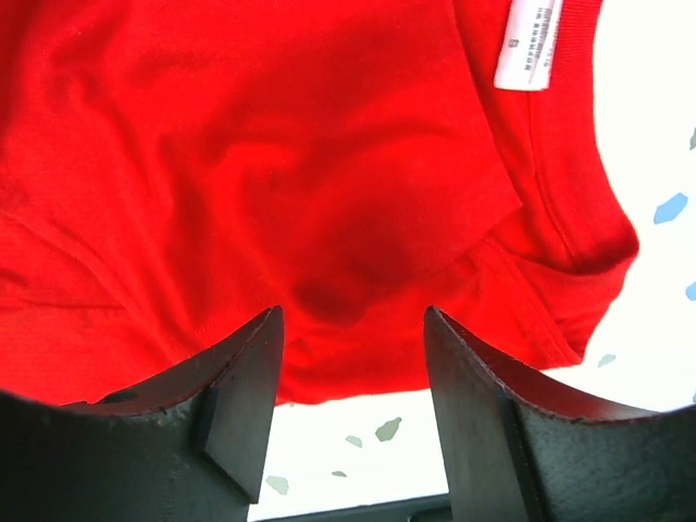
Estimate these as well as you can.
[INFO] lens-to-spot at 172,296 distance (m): 0.173
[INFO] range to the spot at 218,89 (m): 0.139
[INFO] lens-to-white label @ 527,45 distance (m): 0.130
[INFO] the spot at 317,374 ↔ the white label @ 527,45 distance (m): 0.154
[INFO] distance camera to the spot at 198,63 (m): 0.135
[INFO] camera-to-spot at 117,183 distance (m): 0.150
